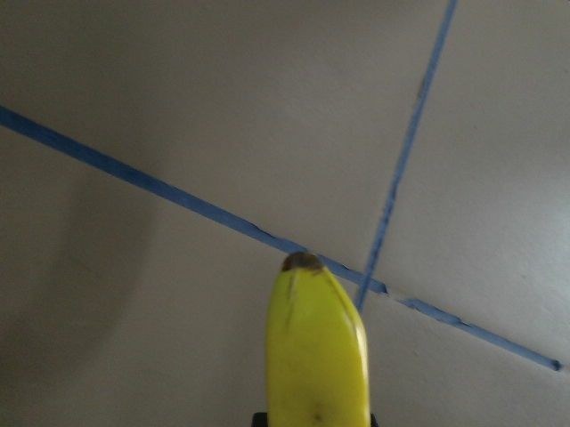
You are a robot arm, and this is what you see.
Q1. Measure point (484, 85) to point (357, 222), straight line. Use m. Number only.
A1. 0.224

Q2. From the camera, how far is point (412, 253)? Use m. Number only.
A2. 0.401

Q3. Looking at this photo, what's the depth of point (484, 85)? Use m. Number only.
A3. 0.446

Q4. Is the separation between point (444, 104) and the camera under 0.2 m? (yes/no)
A4. no

Q5. Next, the distance between point (404, 129) and point (340, 293). Use m. Number only.
A5. 0.275

Q6. How far is point (543, 143) away from point (412, 253)? Use m. Number only.
A6. 0.248

